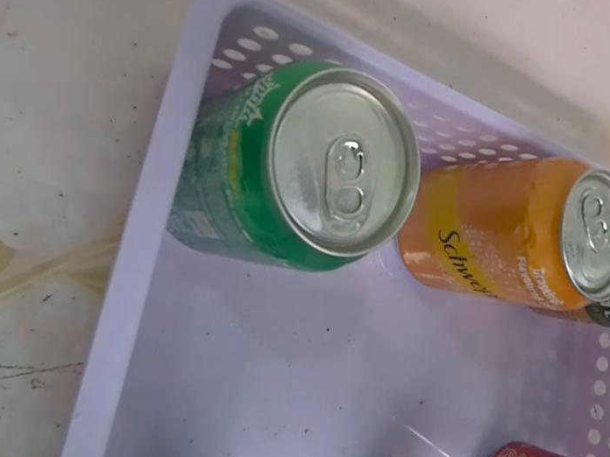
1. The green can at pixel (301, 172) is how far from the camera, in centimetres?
Close to 17.8 centimetres.
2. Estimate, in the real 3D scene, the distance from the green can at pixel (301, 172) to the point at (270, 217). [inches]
Estimated: 0.6 inches.
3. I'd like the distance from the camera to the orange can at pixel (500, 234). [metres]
Close to 0.251 metres.
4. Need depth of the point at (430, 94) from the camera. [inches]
9.4 inches.
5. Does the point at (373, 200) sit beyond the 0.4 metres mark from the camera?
No.
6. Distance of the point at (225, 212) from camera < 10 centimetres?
No.
